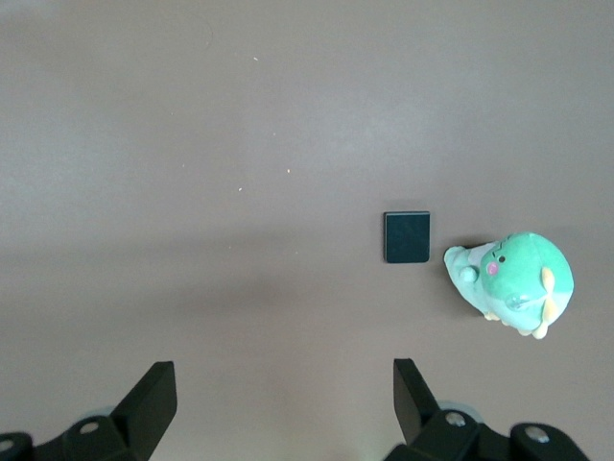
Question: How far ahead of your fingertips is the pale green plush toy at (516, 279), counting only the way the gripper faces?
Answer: 27.9 cm.

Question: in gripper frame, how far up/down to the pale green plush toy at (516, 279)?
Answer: Down 3.0 cm.

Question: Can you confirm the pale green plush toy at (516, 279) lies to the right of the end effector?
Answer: Yes.

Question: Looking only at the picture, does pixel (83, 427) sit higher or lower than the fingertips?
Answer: Lower.

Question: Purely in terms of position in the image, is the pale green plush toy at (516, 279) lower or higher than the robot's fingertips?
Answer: Higher.

